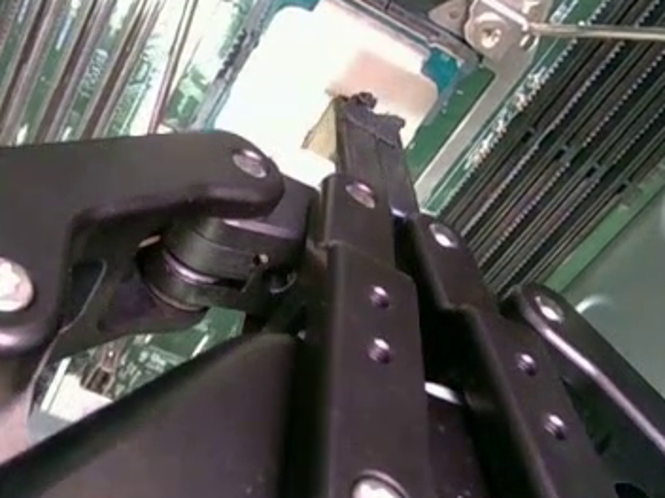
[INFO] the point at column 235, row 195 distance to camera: 4.2 inches
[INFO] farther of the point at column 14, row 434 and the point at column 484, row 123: the point at column 484, row 123
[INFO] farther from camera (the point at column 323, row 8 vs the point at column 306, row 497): the point at column 323, row 8
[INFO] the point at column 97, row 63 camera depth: 6.8 inches
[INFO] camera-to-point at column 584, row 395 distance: 4.4 inches
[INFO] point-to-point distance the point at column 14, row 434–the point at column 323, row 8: 4.7 inches
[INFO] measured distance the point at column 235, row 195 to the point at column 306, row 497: 2.0 inches
